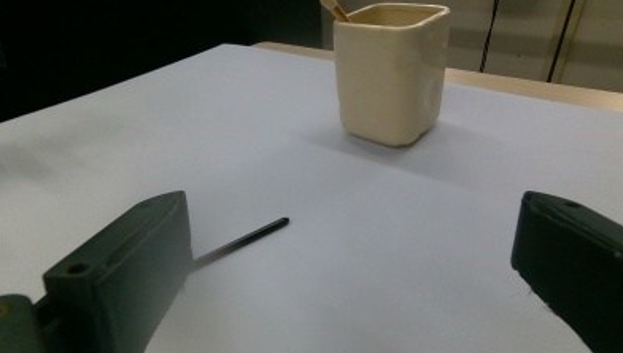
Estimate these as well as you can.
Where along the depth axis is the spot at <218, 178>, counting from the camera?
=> 0.318 metres
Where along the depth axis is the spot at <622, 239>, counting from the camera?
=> 0.063 metres
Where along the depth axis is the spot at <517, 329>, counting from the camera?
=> 0.174 metres
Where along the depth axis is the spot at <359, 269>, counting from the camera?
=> 0.218 metres
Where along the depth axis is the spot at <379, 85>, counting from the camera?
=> 0.290 metres
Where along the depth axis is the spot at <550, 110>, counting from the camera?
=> 0.349 metres
